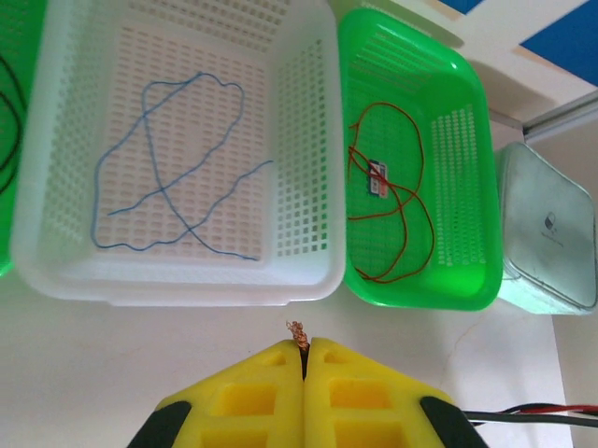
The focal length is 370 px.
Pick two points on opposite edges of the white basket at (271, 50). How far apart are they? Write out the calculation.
Real size ≈ 27.2 cm
Opposite edges: (23, 152), (342, 152)
Size in pixels = 342 - 23 = 319 px
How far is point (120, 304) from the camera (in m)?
0.262
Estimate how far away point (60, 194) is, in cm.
28.6
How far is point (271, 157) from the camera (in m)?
0.454
